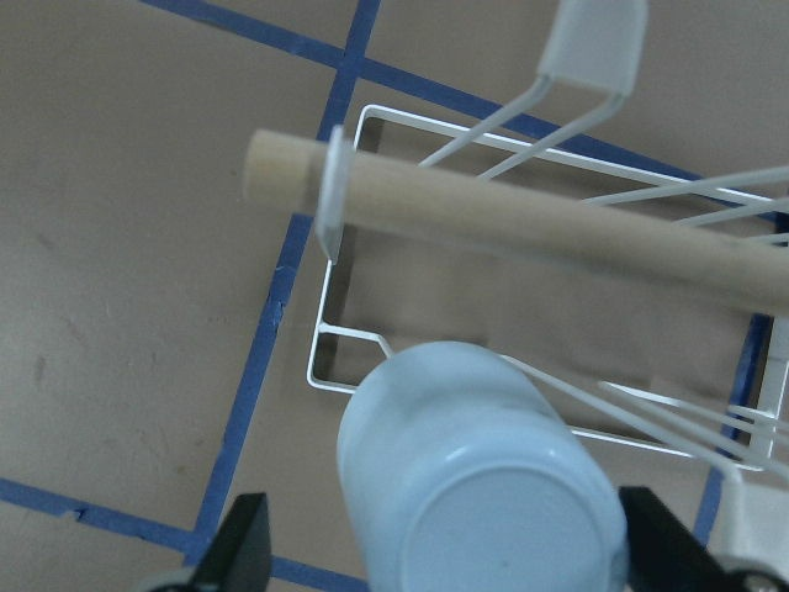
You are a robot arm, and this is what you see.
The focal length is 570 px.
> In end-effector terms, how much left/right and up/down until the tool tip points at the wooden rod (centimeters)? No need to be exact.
Left 1 centimeter / up 8 centimeters
